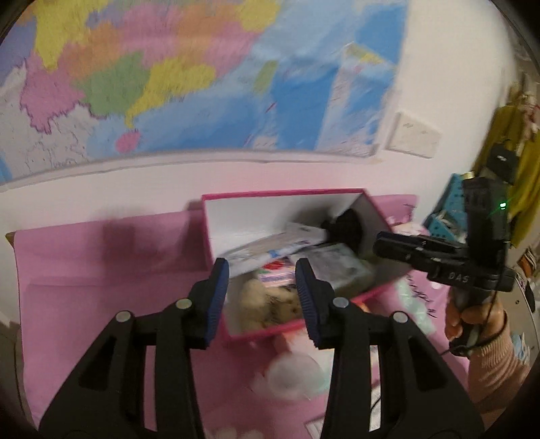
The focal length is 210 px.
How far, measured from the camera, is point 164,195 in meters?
0.284

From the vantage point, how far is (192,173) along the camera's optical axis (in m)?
0.279

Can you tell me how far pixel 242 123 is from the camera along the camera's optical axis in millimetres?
251

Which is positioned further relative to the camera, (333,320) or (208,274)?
(208,274)

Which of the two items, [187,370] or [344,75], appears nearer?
[187,370]

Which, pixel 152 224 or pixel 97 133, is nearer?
pixel 97 133

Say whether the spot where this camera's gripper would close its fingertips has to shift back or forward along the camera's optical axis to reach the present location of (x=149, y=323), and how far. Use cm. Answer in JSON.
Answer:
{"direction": "back", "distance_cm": 6.4}

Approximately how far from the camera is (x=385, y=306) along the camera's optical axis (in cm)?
28.9

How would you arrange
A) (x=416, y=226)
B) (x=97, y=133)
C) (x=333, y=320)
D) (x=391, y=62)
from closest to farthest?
(x=333, y=320)
(x=97, y=133)
(x=391, y=62)
(x=416, y=226)

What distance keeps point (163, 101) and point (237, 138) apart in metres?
0.109

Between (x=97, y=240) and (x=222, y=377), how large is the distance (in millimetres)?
269

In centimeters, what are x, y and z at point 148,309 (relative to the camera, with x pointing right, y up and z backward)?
(-15.4, -13.3, -23.1)

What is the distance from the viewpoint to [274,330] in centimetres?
16.4

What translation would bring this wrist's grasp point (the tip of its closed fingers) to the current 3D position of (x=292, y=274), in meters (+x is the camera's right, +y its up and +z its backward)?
(0.039, -0.043, -0.122)

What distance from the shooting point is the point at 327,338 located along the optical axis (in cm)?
6.3

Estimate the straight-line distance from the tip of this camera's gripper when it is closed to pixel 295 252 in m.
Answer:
0.162

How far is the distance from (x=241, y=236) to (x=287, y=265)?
0.105 meters

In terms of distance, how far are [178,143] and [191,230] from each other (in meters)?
0.131

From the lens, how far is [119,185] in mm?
244

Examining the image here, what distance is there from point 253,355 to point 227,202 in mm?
205

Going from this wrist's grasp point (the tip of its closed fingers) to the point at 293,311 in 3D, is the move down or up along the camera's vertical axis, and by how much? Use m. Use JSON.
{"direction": "down", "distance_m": 0.092}

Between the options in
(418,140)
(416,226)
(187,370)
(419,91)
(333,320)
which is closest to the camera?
(187,370)

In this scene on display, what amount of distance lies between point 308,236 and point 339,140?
0.547 ft

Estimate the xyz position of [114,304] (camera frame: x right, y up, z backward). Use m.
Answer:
(-0.210, -0.132, -0.220)

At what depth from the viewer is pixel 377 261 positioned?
0.282 metres

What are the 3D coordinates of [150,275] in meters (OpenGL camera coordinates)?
(-0.169, -0.095, -0.272)

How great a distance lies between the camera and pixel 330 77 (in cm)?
23.6
